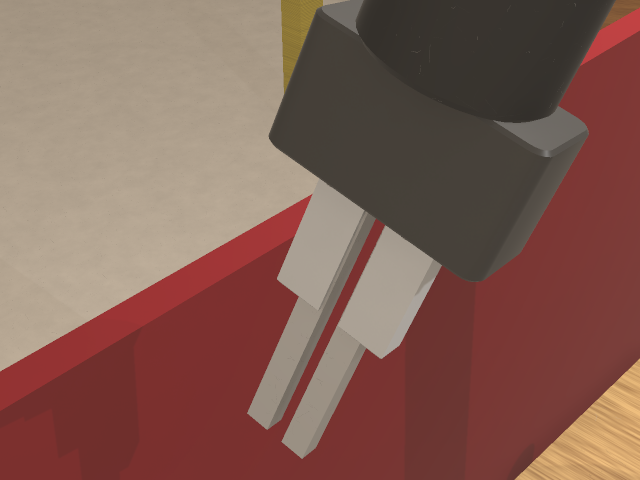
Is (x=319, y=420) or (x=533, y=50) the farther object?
(x=319, y=420)

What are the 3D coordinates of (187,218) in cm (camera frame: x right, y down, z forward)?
(-33.7, -5.5, 262.7)

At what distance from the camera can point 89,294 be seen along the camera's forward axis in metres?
2.373

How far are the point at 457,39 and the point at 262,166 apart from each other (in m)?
2.541

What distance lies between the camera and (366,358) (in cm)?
59.8

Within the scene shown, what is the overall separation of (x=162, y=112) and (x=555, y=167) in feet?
9.329

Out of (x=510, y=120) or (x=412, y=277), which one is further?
(x=412, y=277)

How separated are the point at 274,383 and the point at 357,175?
0.115m

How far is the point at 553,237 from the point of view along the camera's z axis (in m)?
0.725

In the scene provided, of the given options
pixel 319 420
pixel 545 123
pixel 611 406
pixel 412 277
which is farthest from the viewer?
pixel 611 406

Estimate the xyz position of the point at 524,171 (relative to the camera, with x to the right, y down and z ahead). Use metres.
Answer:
(0.064, -0.021, 0.322)

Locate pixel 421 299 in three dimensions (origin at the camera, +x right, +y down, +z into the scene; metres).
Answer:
(0.038, 0.022, 0.388)

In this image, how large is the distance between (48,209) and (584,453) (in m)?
2.028

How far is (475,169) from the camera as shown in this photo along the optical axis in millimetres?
330

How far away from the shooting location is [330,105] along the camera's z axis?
13.93 inches

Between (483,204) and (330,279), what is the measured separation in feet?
0.276

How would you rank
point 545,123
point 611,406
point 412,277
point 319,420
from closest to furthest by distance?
point 545,123 < point 412,277 < point 319,420 < point 611,406

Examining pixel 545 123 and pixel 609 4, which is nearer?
pixel 609 4

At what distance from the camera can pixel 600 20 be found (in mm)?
316

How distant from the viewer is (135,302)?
1.504 ft

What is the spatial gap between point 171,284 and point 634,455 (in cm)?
55.6

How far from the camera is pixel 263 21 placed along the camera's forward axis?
365.6cm

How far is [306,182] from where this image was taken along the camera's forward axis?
9.070 feet
